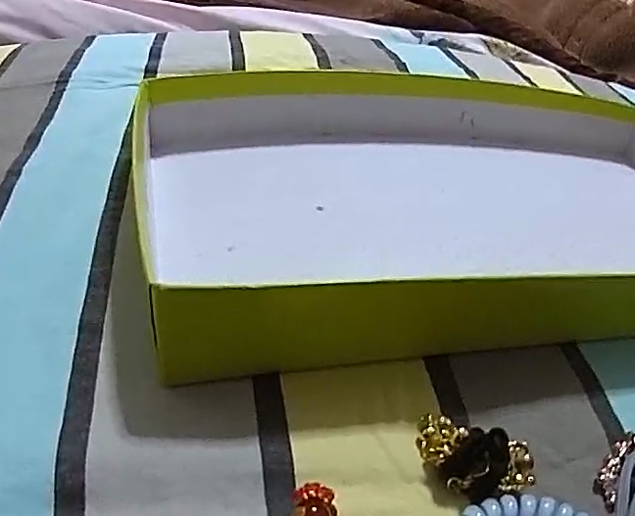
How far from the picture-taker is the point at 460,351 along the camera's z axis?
179mm

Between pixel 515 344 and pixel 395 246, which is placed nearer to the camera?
pixel 515 344

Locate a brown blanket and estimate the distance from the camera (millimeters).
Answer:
(604,18), 655 millimeters

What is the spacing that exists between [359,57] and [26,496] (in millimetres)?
331

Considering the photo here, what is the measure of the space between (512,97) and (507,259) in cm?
12.2

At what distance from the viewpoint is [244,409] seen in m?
0.154

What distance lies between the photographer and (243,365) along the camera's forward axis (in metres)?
0.159

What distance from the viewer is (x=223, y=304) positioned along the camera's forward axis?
0.473 ft

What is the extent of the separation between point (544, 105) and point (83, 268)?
247 millimetres

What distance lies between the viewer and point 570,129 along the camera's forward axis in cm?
31.7

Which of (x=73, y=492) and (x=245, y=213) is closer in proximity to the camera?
(x=73, y=492)

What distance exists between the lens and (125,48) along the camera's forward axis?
1.229ft

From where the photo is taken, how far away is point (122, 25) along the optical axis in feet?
1.819

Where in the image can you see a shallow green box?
(468, 318)

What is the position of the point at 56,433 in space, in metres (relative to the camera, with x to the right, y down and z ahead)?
(-0.068, 0.043, 0.141)

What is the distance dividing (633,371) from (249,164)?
0.565 ft

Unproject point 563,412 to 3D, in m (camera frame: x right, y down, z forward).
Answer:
(0.075, 0.043, 0.167)

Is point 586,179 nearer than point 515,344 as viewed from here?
No

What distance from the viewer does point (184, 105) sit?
261mm
